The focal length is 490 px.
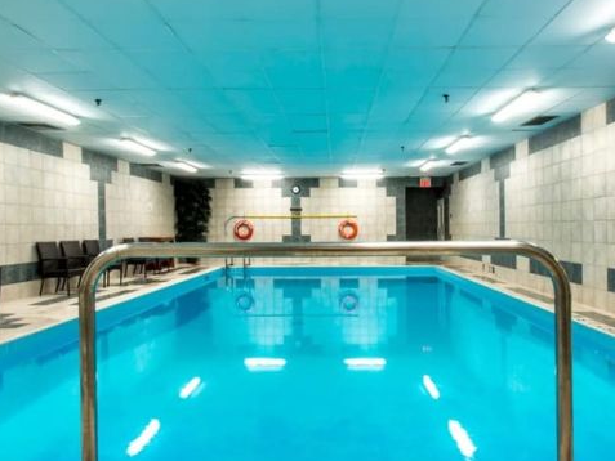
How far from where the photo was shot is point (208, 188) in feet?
48.4

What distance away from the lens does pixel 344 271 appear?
488 inches

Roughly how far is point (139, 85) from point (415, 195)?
11.4 metres

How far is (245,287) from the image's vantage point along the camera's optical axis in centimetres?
980

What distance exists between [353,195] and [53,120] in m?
9.05

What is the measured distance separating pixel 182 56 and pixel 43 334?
10.0 ft

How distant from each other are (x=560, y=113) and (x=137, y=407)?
6.47 meters

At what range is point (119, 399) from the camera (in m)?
3.48

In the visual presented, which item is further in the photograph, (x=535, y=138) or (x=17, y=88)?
(x=535, y=138)

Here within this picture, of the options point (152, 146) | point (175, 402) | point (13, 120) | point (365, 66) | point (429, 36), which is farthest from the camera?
point (152, 146)

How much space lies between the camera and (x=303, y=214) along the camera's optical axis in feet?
47.8

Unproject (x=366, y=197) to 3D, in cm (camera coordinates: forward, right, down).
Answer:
(1461, 180, -98)

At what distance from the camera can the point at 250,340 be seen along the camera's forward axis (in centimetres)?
520

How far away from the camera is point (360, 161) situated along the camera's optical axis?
11.5 m

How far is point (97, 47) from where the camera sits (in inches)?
170

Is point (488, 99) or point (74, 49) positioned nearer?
point (74, 49)

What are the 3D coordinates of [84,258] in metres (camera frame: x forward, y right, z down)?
(8.27, -3.70, 0.47)

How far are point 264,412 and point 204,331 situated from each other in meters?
2.74

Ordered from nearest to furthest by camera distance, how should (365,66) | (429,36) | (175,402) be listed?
(175,402) < (429,36) < (365,66)

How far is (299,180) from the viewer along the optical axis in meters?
14.6

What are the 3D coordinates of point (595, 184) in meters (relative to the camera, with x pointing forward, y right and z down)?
(6.24, 3.75, -0.60)

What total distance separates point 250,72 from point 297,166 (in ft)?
24.2

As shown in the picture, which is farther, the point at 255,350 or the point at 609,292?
the point at 609,292
